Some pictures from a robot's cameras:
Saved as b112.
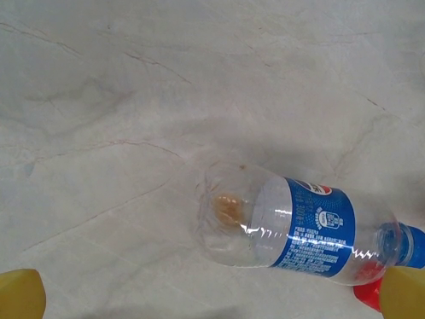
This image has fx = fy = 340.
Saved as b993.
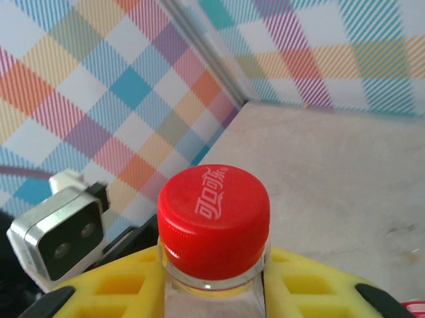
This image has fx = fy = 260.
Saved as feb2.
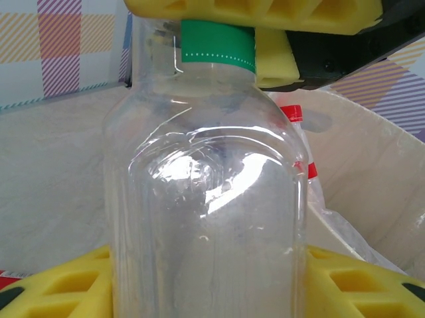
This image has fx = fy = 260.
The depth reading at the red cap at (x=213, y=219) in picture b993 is 63 millimeters.
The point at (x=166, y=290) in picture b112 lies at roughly 224 millimeters from the camera.
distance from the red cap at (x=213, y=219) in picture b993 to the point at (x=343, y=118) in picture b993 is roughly 629 millimeters
